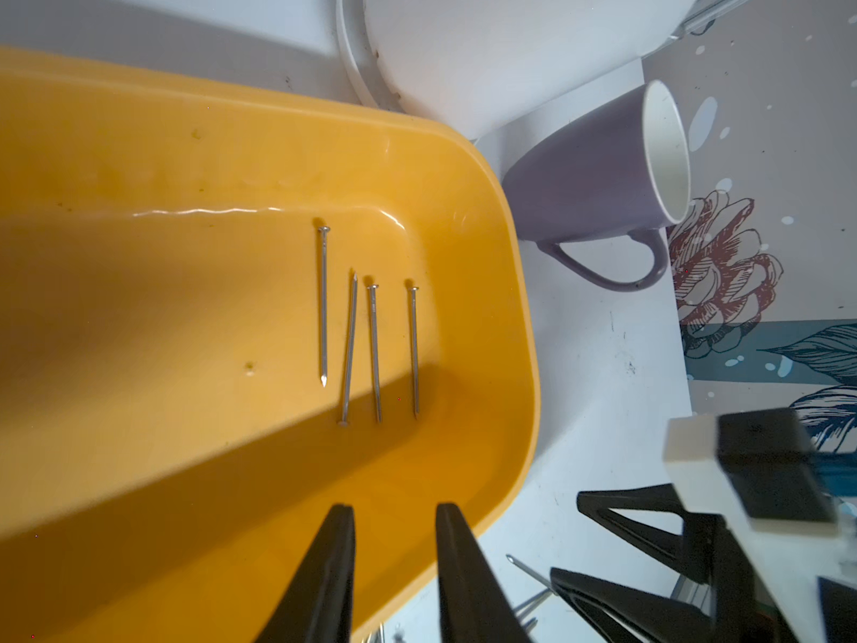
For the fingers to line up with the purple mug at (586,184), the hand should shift 12 cm right.
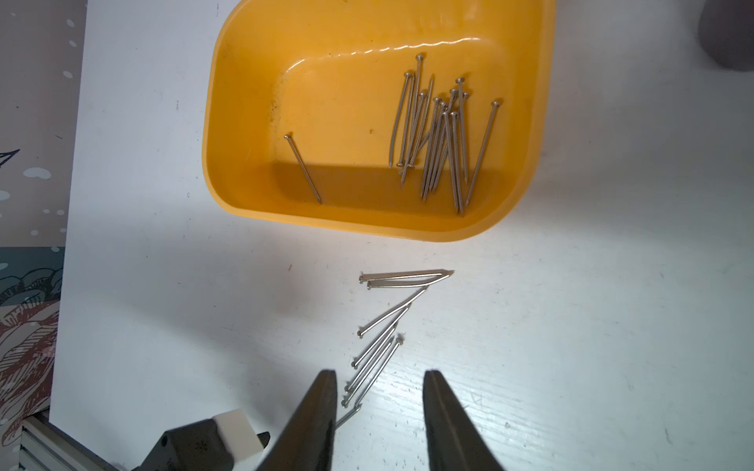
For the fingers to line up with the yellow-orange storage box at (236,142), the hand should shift 13 cm left.
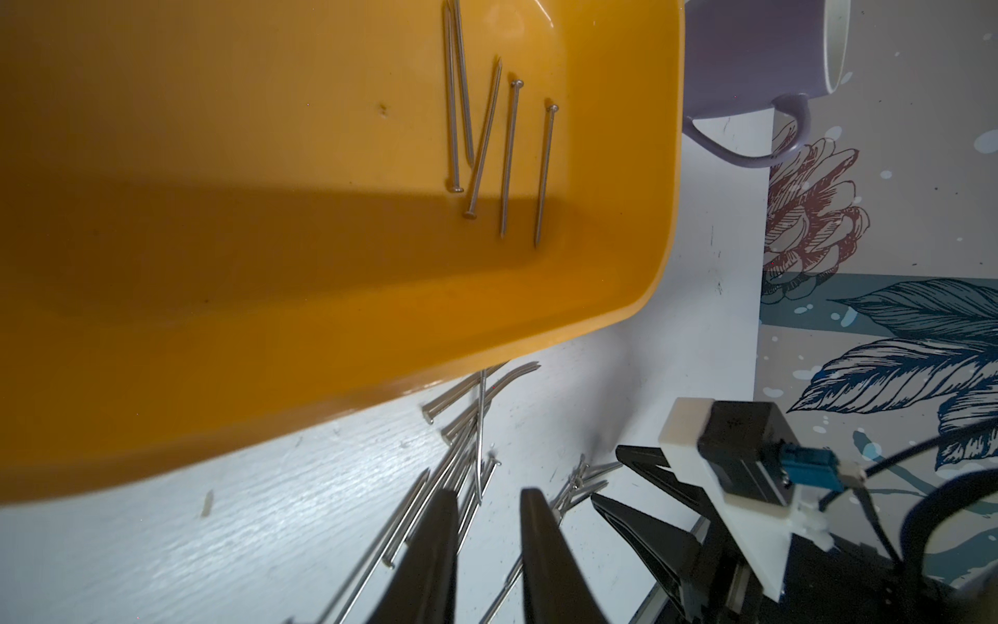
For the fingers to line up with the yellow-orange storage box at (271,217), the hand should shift 7 cm left.
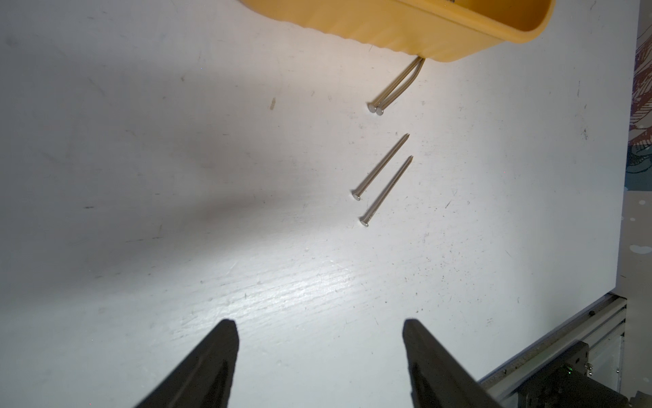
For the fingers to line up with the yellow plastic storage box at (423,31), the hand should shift 7 cm right.
